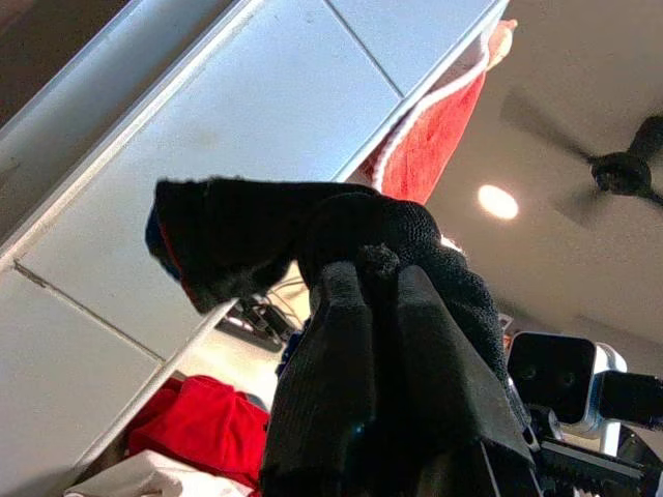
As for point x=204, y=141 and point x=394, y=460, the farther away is point x=204, y=141.
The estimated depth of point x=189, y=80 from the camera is 295 millimeters.
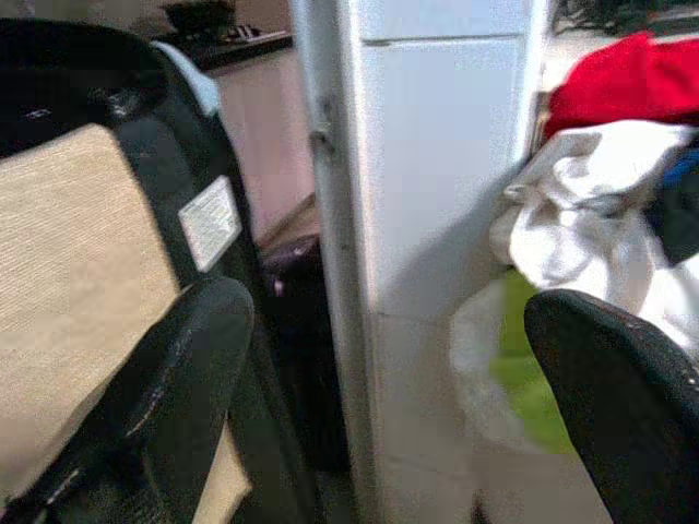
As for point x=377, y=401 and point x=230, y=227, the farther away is point x=377, y=401.
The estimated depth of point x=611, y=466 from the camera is 76 millimeters.
